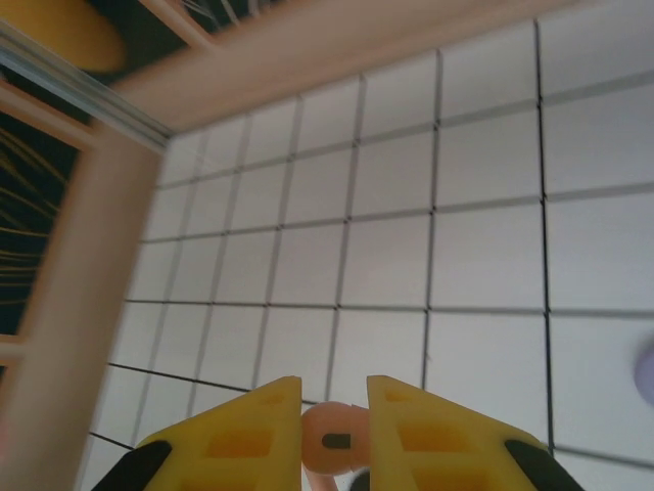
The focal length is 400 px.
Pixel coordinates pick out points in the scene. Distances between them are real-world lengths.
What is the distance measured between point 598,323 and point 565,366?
41 mm

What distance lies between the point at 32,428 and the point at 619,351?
736 millimetres

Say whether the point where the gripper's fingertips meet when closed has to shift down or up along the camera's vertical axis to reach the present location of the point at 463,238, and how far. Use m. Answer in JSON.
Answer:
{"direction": "up", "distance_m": 0.045}

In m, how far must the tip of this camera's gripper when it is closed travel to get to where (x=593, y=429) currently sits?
0.284

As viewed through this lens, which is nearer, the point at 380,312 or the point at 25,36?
the point at 380,312

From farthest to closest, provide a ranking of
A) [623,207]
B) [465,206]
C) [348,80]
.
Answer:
[348,80] > [465,206] > [623,207]

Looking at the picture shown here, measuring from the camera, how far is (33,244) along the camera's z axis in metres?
0.608

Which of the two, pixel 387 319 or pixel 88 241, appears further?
pixel 88 241

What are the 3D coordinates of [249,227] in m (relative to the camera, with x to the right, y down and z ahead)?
(-0.104, -0.030, 0.547)

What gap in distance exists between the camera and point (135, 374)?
0.584 meters

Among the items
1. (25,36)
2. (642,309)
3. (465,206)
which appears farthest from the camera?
(25,36)

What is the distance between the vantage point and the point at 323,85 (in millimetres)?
554

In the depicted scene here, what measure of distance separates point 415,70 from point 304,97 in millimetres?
167

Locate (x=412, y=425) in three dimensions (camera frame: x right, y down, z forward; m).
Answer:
(0.015, 0.030, 0.069)

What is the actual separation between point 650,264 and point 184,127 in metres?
0.712

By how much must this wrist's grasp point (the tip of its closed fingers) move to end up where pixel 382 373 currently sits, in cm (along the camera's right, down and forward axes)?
(5.1, 8.3, 29.0)

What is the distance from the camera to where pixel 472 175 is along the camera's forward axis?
0.395 metres

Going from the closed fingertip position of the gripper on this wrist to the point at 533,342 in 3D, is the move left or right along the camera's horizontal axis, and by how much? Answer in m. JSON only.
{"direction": "right", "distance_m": 0.165}

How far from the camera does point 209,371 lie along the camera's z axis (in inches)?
19.91

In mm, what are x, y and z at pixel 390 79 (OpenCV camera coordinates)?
(78, -208, 490)

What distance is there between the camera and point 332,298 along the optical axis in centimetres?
44.0

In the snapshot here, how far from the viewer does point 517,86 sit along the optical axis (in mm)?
397

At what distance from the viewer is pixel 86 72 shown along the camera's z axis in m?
0.648

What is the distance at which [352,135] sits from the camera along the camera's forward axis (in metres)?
0.497

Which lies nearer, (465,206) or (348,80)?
(465,206)

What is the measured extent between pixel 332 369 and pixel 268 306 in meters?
0.120

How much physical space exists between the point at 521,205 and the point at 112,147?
67.7 cm
